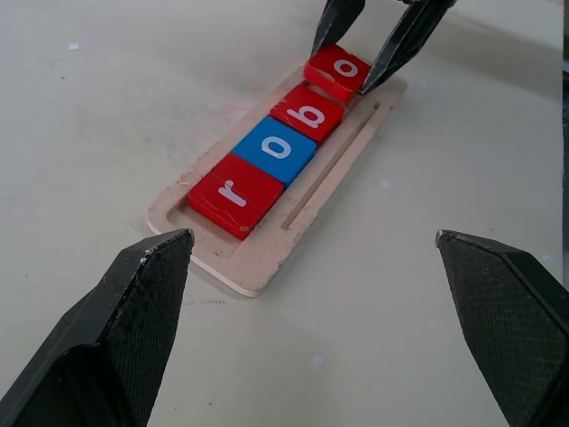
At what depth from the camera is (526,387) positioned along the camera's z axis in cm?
6.6

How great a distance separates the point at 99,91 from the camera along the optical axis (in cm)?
18.8

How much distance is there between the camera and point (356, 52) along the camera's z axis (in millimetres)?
244

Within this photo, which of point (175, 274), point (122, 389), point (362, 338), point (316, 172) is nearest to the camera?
point (122, 389)

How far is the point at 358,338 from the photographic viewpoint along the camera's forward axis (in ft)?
0.469

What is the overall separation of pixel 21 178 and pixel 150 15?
13.6 centimetres

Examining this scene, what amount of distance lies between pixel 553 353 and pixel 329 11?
0.204 meters

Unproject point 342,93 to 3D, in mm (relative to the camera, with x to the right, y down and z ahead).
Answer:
(32, -66, 197)

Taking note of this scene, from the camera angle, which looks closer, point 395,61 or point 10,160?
point 10,160

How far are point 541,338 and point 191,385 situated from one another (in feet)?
0.351

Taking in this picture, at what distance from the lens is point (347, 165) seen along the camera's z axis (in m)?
0.183

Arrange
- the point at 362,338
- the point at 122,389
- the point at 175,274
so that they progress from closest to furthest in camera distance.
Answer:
the point at 122,389 < the point at 175,274 < the point at 362,338

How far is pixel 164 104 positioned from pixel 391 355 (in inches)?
6.53

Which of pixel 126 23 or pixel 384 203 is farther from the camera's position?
pixel 126 23

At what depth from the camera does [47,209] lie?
0.148 meters

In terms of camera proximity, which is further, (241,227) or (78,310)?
(241,227)

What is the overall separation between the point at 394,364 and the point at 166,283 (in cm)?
10.1

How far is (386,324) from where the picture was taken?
0.148 metres

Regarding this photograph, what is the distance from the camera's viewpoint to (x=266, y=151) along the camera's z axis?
17.2cm

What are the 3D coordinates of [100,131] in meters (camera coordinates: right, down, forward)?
(-0.091, -0.041, 0.175)

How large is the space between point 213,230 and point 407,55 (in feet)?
0.464

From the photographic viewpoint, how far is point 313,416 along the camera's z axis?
125 millimetres

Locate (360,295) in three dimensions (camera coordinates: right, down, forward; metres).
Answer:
(0.032, 0.035, 0.153)
